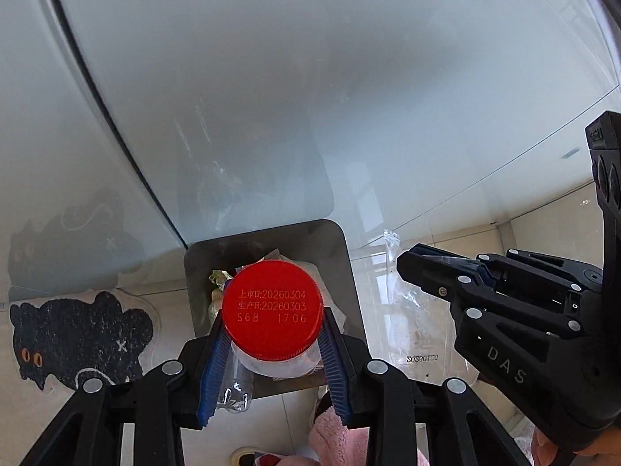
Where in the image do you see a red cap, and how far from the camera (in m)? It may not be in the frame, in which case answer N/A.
(x=273, y=309), 0.095 meters
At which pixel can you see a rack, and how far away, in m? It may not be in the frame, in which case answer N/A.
N/A
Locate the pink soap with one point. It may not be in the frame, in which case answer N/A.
N/A
